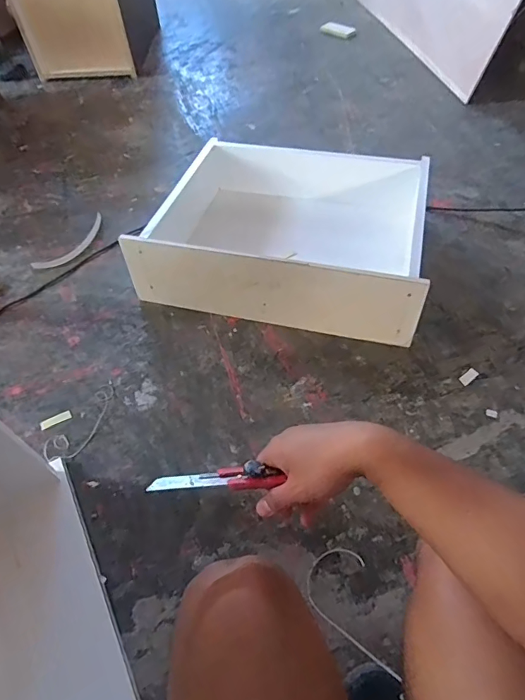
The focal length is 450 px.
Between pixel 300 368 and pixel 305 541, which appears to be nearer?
pixel 305 541

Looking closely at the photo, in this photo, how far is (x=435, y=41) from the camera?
1.802 meters

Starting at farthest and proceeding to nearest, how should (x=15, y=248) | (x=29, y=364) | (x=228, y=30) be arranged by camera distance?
1. (x=228, y=30)
2. (x=15, y=248)
3. (x=29, y=364)

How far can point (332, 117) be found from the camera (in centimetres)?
166.2

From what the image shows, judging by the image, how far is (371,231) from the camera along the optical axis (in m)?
1.198

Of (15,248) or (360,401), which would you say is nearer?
(360,401)

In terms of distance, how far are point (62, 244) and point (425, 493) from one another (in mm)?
1240

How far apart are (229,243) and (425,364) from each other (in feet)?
1.998

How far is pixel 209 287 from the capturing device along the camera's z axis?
106.2 centimetres

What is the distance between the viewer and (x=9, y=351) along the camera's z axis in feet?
3.521

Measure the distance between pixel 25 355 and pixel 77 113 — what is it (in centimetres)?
115.7

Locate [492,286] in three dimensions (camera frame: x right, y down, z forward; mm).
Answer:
(573, -157, 1126)

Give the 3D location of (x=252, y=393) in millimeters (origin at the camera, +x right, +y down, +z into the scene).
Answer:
(-22, 94, 981)

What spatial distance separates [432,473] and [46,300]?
1093 millimetres

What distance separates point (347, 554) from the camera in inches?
30.37

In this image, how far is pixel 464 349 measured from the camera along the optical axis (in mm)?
1029

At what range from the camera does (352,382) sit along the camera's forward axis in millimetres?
987

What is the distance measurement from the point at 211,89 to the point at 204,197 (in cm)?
83.6

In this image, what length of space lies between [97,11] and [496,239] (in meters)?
1.712

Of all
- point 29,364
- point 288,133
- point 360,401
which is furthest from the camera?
point 288,133

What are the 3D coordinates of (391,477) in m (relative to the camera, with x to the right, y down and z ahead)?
(0.111, 0.109, 0.389)

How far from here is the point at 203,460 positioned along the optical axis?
0.894 meters
